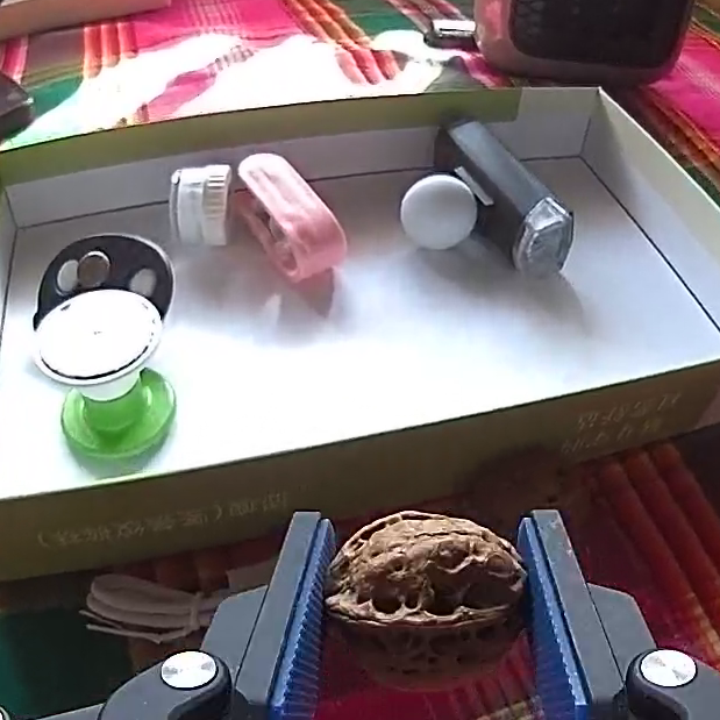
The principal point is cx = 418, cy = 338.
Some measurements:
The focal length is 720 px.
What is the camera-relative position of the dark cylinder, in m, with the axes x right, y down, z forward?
(0.028, -0.050, 0.237)
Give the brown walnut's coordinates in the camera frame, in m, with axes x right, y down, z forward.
(0.001, 0.035, 0.101)
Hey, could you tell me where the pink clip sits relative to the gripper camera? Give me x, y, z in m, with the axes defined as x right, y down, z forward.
(-0.042, -0.044, 0.222)
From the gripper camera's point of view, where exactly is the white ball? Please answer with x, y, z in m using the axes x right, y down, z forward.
(0.005, -0.046, 0.240)
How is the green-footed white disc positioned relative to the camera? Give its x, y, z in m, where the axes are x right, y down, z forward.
(-0.076, 0.003, 0.160)
